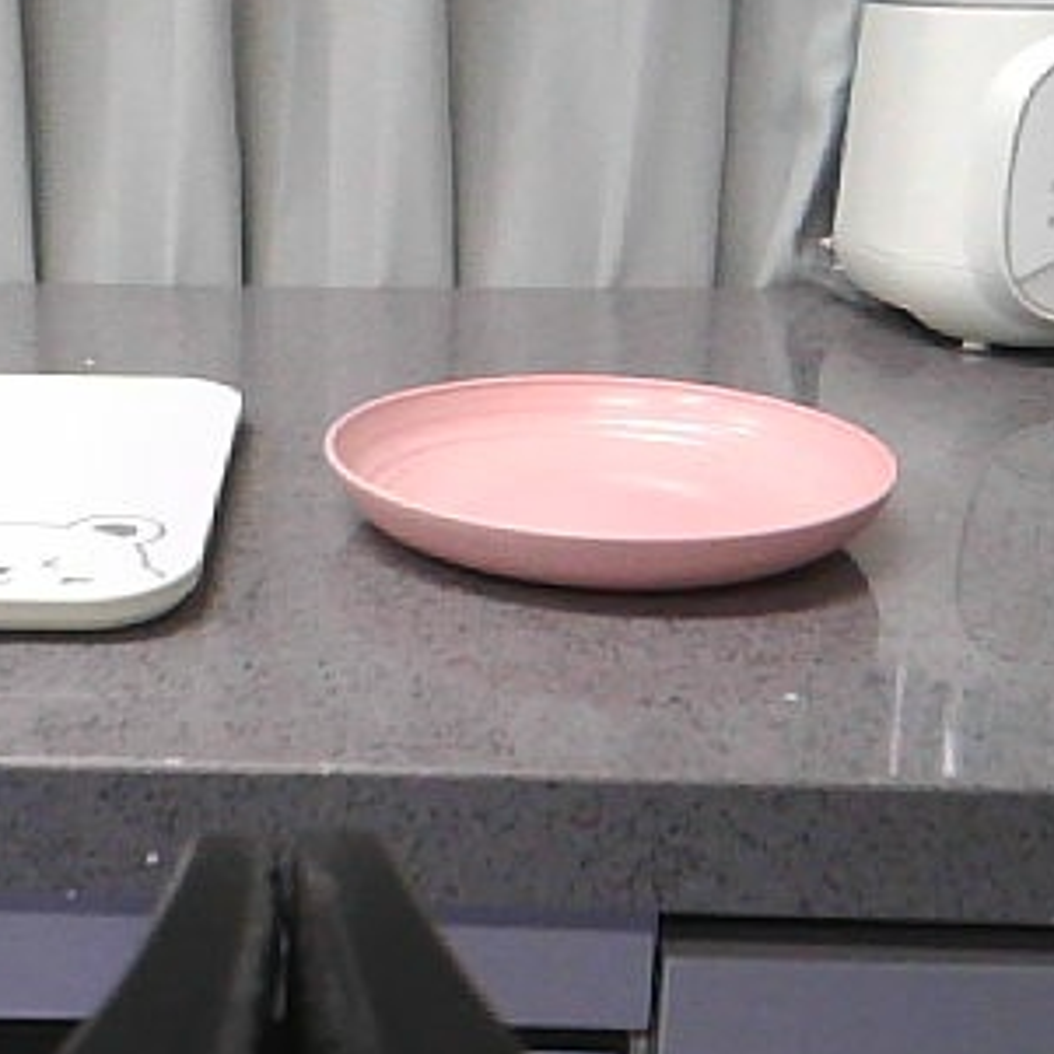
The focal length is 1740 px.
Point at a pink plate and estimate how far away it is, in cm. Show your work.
Position in the image: (621, 484)
Opposite edges: (332, 461), (880, 503)
Apparent size = √((880 - 332)² + (503 - 461)²) = 550 px
Physical size ≈ 18.8 cm
Distance from the camera = focal length · physical size / apparent size = 1740 · 18.8 / 550 = 59.5 cm
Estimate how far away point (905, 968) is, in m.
0.45
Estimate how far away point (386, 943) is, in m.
0.10
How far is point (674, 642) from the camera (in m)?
0.51
